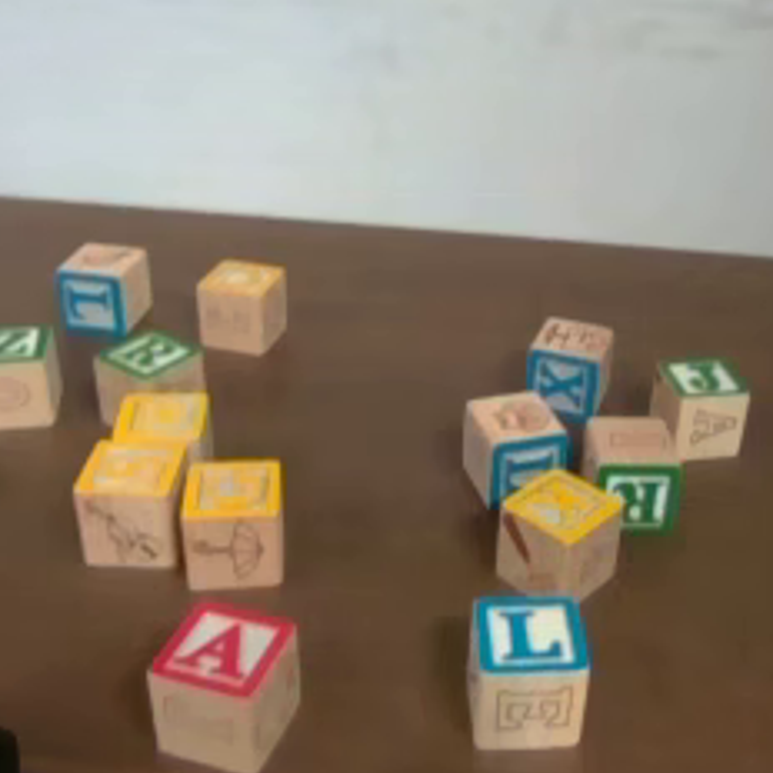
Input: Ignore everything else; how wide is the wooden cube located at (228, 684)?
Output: 0.042 metres.
